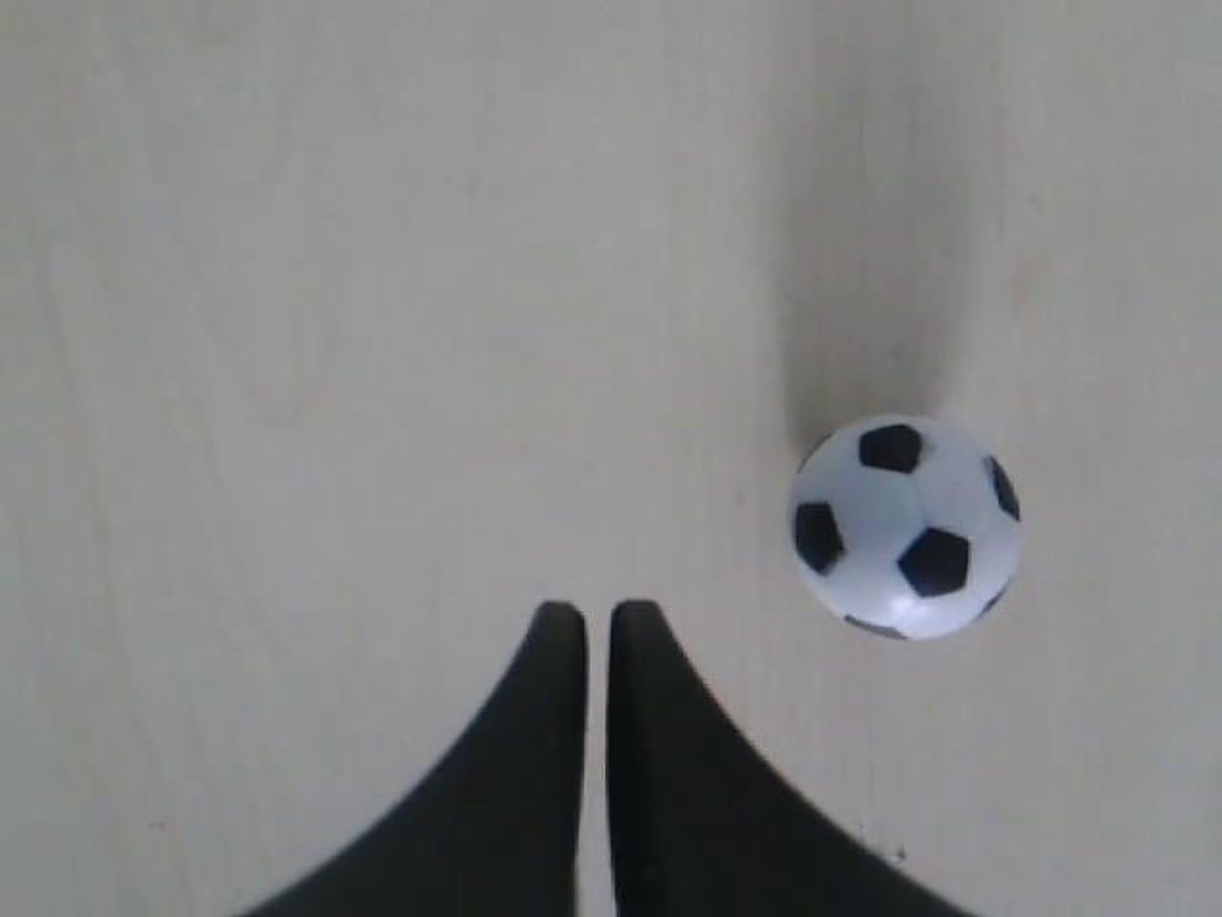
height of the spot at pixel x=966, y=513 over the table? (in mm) 35 mm
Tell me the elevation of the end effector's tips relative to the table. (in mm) 49 mm
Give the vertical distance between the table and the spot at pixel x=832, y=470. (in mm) 24 mm
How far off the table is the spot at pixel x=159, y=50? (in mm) 0 mm
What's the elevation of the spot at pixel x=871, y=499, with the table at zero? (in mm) 31 mm
